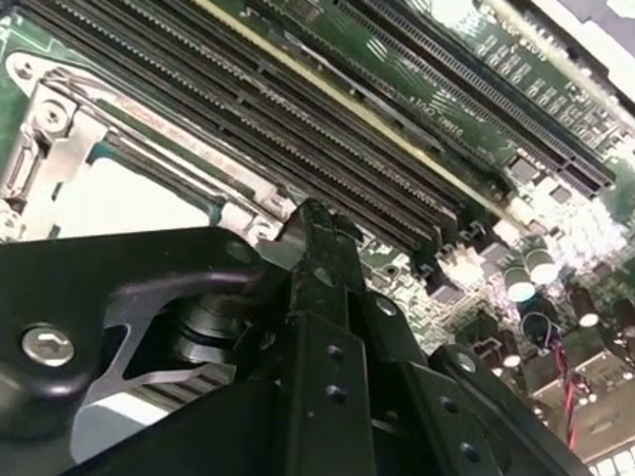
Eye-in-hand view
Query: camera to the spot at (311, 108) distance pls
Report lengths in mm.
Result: About 154 mm.
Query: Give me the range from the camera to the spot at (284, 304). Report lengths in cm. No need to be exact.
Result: The depth is 11 cm.
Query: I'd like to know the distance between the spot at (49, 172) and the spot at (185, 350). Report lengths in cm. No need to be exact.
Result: The distance is about 9 cm.
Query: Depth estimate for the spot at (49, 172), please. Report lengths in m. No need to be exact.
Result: Maybe 0.16 m.
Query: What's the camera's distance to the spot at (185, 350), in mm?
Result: About 105 mm.
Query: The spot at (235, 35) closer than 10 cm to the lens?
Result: No.
